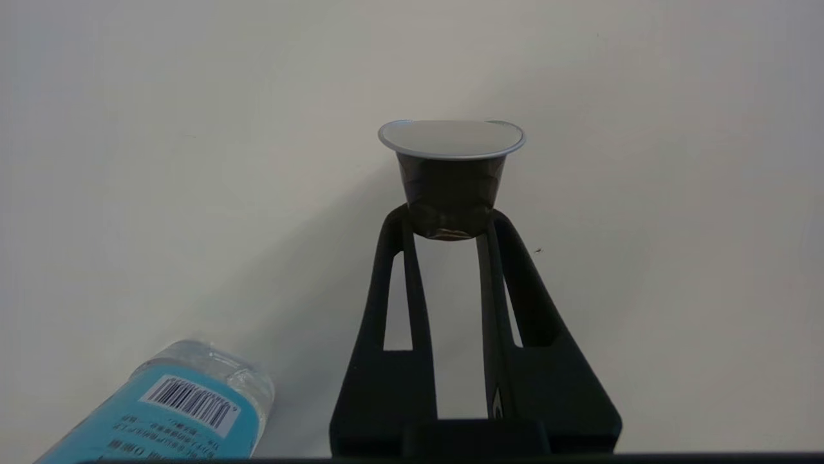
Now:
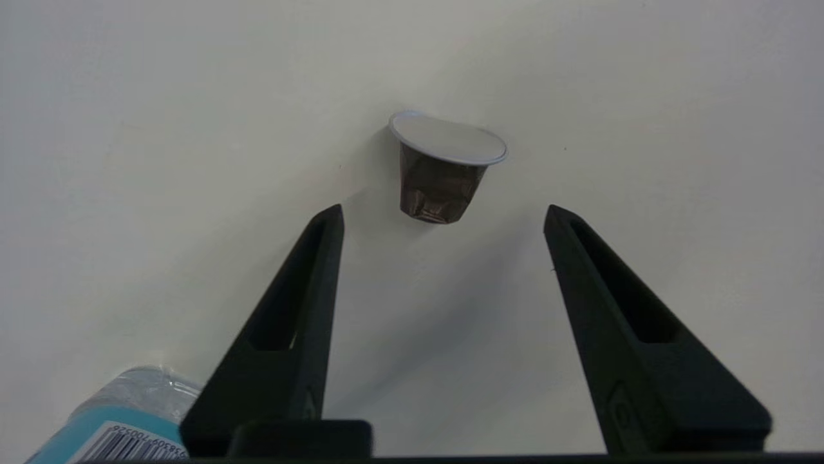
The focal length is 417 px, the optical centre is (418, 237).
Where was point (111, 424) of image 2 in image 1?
[169, 376]
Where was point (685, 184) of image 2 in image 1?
[643, 178]
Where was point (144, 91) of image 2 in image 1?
[202, 107]
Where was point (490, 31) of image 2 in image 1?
[477, 57]
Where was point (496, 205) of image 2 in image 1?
hidden
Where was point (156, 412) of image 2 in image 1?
[203, 370]
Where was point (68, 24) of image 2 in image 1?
[147, 57]
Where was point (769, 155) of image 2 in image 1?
[711, 153]
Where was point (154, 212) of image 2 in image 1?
[205, 206]
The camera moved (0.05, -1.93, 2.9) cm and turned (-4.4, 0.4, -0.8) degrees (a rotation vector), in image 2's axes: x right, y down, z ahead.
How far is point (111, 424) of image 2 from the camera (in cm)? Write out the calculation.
Match in image 1: (169, 376)
Lens distortion: small
Without the rotation = (169, 376) rotated by (4.4, -0.4, 0.8) degrees = (169, 338)
Shift in y = 338 - 424 = -86 px
Pixels from centre = 338 - 237 = 101 px
Depth = (focal length × move down - pixels from centre × move ahead) / shift = (417 × (-1.93) - 101 × 2.9) / (-86) = (-804.81 - 292.9) / (-86) = -1097.71 / (-86) = 12.8 cm
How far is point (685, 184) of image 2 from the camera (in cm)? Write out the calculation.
Match in image 1: (643, 178)
Lens distortion: small
Without the rotation = (643, 178) rotated by (4.4, -0.4, 0.8) degrees = (643, 148)
Shift in x = 643 - 685 = -42 px
Pixels from centre = 643 - 418 = 225 px
Depth = (focal length × move right - pixels from centre × move ahead) / shift = (417 × 0.05 - 225 × 2.9) / (-42) = (20.85 - 652.5) / (-42) = -631.65 / (-42) = 15.0 cm
